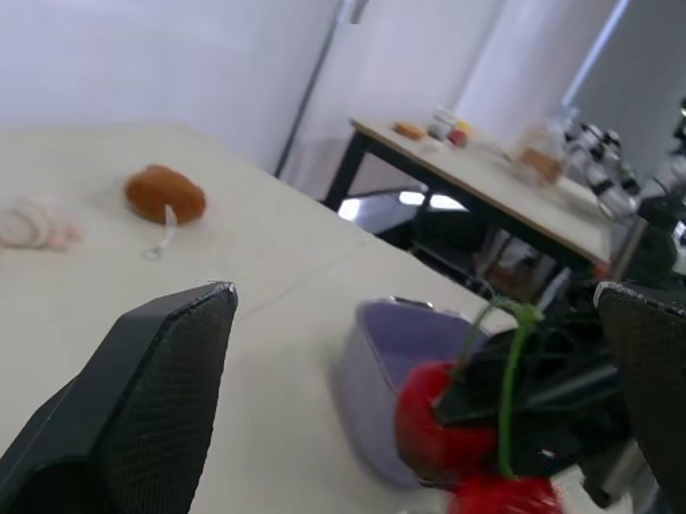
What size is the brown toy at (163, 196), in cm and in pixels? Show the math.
Real size ≈ 7.9 cm
Opposite edges: (129, 179), (200, 215)
Size in pixels = √((200 - 129)² + (215 - 179)²) = 80 px
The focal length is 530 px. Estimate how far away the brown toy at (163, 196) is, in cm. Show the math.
Depth = focal length × real size / size in pixels = 530 × 7.9 / 80 = 52.3 cm
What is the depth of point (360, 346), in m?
0.403
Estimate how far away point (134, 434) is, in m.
0.063
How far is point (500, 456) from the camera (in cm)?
11.1
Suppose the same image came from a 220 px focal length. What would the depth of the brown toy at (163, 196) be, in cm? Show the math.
Depth = focal length × real size / size in pixels = 220 × 7.9 / 80 = 21.7 cm
